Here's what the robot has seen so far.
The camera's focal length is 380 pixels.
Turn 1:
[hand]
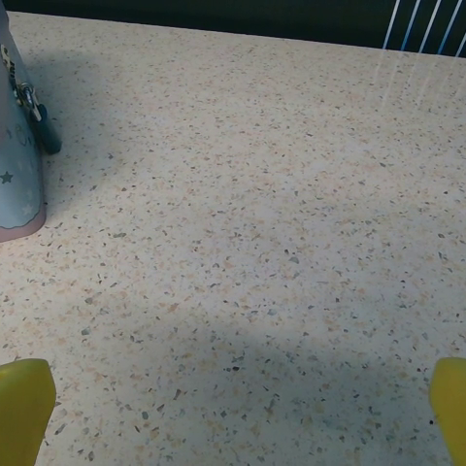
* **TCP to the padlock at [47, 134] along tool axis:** 196 mm
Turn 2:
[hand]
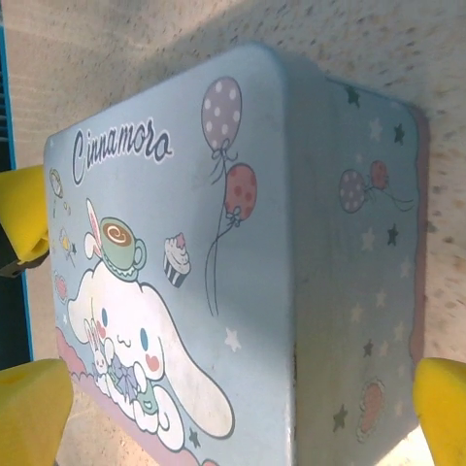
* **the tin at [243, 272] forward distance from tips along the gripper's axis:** 8 mm
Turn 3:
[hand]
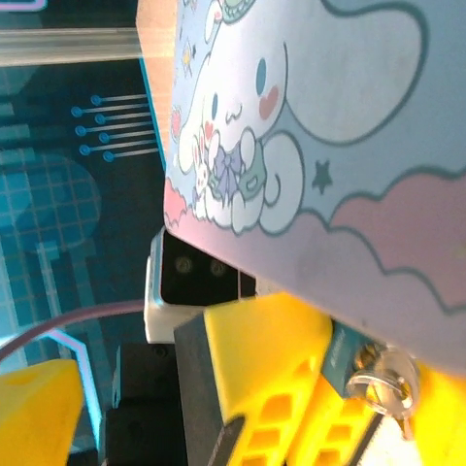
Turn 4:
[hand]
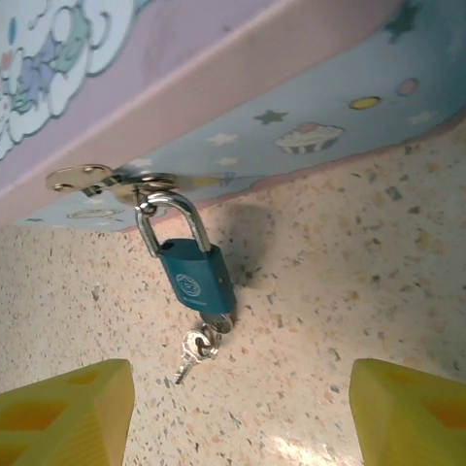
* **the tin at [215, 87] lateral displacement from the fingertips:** left by 5 mm
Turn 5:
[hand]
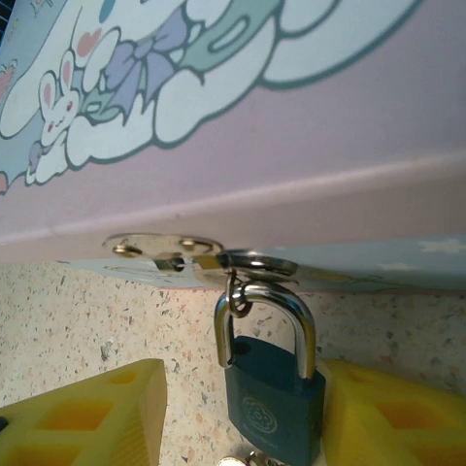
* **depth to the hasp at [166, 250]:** 61 mm
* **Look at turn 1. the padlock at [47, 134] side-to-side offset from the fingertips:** left by 131 mm
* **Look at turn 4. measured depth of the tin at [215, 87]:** 65 mm
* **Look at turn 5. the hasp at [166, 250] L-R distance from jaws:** left by 12 mm
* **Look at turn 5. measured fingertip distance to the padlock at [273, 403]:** 14 mm
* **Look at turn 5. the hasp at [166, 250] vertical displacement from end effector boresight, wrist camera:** up by 43 mm
